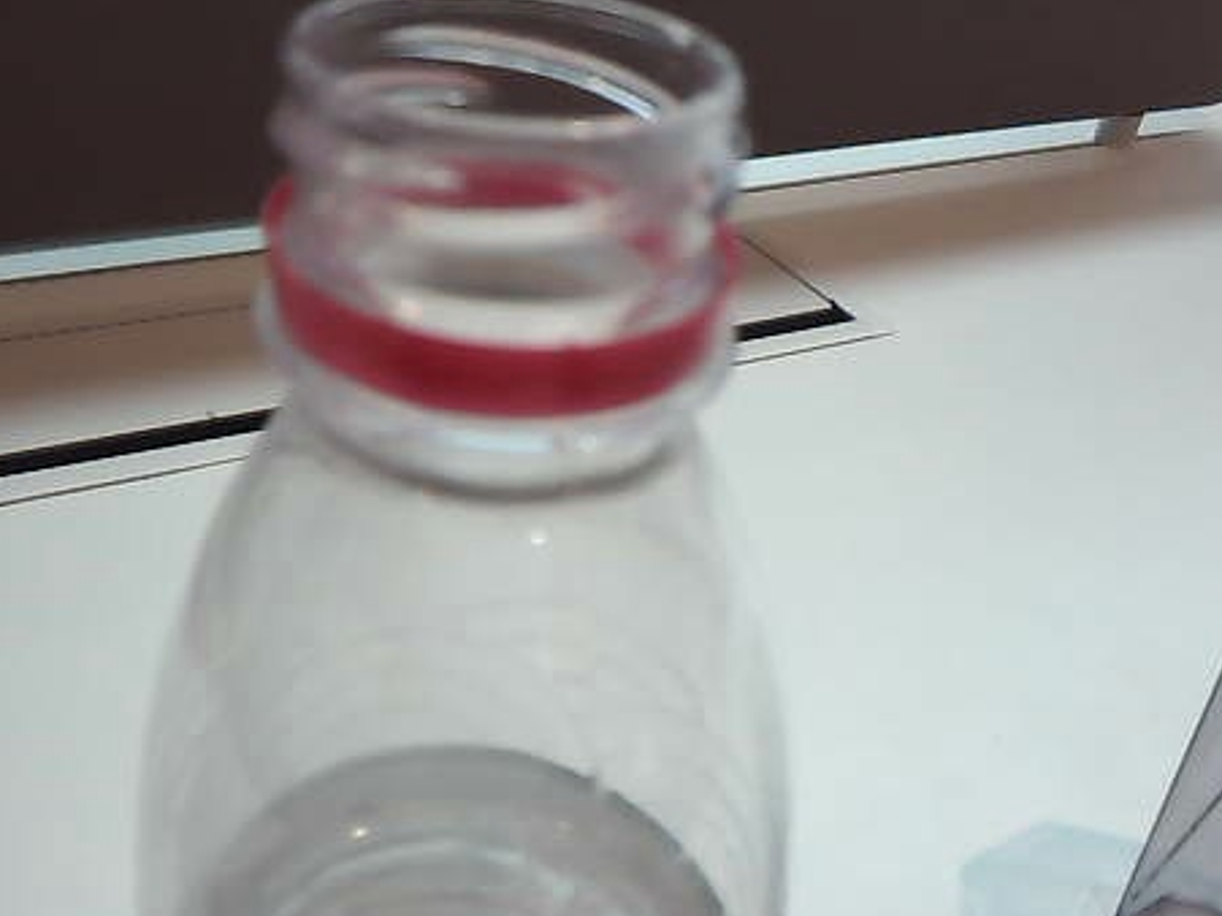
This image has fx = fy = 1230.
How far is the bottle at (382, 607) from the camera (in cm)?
38.1
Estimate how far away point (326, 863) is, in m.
0.30
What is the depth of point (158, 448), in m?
0.43
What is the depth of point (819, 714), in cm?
35.7
